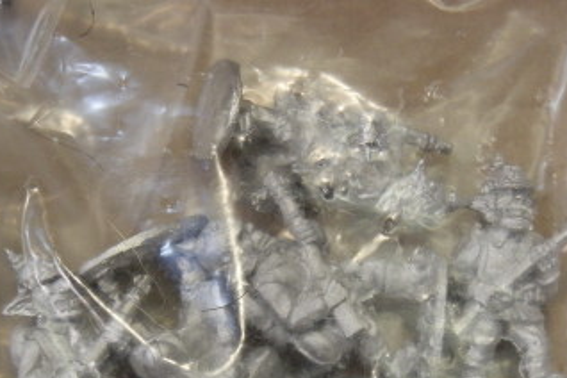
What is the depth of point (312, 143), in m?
0.188
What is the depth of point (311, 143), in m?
0.188
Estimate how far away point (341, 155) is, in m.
0.188
